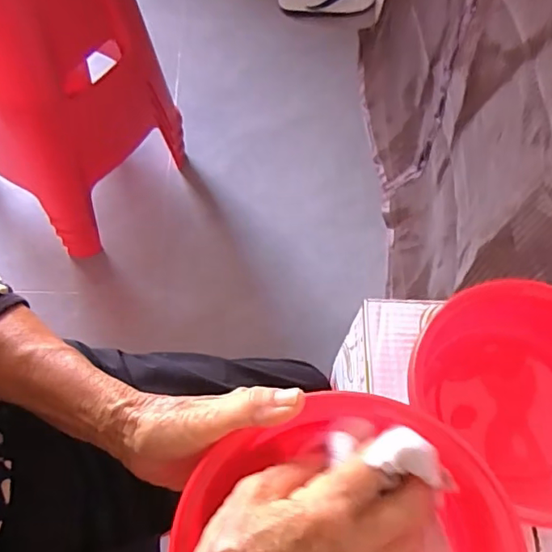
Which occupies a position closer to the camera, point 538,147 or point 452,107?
point 538,147

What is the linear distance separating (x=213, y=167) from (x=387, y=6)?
63.2 cm

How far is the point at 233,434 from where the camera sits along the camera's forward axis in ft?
0.983

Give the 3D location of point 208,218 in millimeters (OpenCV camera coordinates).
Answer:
(-154, -126, 1221)

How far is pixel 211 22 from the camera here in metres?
1.508

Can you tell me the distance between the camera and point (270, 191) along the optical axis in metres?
1.262

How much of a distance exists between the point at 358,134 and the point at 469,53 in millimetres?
483

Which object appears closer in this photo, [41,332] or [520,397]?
[41,332]

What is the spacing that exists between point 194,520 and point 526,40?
0.668 m

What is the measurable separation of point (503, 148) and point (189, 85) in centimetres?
90.1

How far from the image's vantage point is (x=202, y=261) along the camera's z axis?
46.38 inches

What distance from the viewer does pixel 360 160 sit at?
51.66 inches

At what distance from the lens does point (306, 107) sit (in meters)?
1.389

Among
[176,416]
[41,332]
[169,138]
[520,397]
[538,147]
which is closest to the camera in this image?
[176,416]

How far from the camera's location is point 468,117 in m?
0.881

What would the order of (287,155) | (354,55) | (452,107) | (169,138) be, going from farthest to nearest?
(354,55) → (287,155) → (169,138) → (452,107)

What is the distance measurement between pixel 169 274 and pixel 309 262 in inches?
11.79

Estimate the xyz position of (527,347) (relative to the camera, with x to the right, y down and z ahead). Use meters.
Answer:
(0.194, 0.057, 0.443)

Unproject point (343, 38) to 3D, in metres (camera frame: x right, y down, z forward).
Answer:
(0.176, -0.633, 1.520)

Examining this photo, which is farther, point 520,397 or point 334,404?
point 520,397

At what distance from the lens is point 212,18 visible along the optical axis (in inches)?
59.42

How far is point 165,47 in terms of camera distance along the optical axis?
1470mm

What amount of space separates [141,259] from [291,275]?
319mm
